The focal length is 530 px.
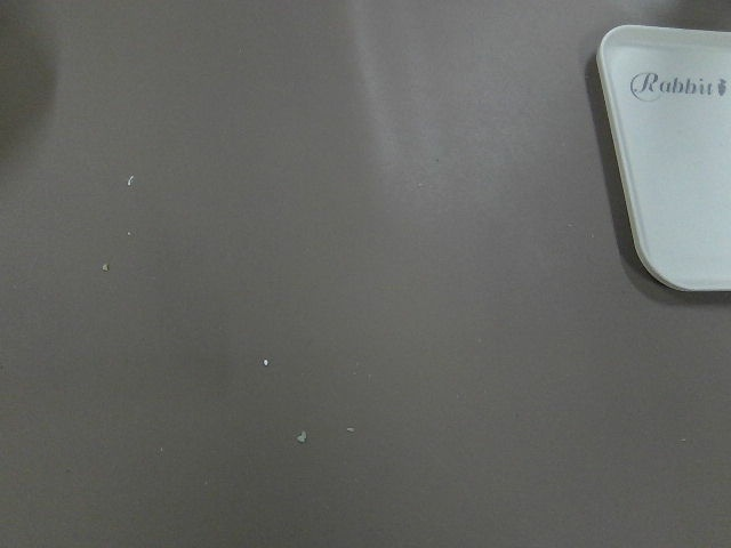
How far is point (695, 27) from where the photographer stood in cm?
44.6

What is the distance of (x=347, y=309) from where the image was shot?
13.06 inches

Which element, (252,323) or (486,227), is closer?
(252,323)

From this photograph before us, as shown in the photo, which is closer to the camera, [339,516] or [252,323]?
[339,516]

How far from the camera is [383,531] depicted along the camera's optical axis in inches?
11.65

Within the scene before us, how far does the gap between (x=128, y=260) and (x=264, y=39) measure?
0.19 metres

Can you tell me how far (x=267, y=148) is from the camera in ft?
1.18

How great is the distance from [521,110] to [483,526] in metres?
0.29

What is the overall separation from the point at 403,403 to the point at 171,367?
13.8cm

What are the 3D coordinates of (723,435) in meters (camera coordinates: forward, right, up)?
(0.339, 0.229, -0.102)

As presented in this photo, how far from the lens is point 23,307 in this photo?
12.06 inches

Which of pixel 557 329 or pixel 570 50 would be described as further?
pixel 570 50

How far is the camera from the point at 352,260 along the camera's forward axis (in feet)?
1.12

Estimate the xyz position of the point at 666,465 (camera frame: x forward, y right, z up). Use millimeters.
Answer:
(328, 186, -117)

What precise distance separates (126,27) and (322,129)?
157 millimetres

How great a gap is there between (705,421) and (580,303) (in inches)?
4.23

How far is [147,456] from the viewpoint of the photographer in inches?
11.49

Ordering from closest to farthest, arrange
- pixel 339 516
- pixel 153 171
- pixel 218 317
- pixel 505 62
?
pixel 339 516 → pixel 218 317 → pixel 153 171 → pixel 505 62

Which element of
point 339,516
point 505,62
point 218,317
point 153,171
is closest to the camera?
point 339,516

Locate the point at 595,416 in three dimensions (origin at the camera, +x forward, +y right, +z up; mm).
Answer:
(332, 143, -87)

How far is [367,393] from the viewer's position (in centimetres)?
31.8

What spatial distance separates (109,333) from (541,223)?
0.29 metres

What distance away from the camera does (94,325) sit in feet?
1.01
